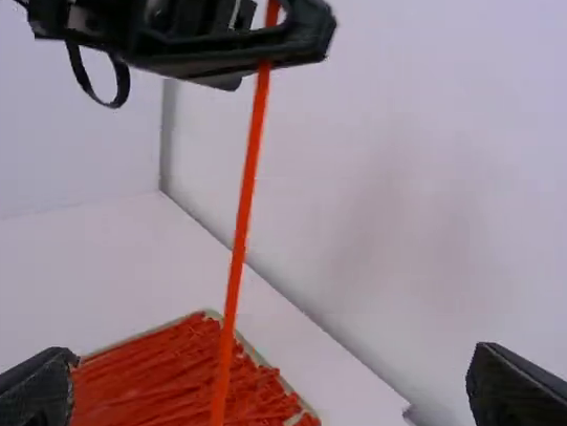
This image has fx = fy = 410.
How much farther off is the spot at (113,199) than the spot at (29,352)?

That's about 37.8 centimeters.

Depth estimate for the spot at (49,110), please.

Depth: 73.5 centimeters.

How much further from the camera does the spot at (63,189) appear to be than the spot at (87,18)?

About 65.6 centimeters further away.

From this vantage point, how far off is the spot at (391,205)?

Roughly 56.6 centimeters from the viewpoint.

How far do you reckon the spot at (63,189) is from the spot at (49,110)?

That's roughly 16.2 centimeters.

In this picture, how far from the camera is the spot at (465,104)?

47.5 centimeters, roughly.

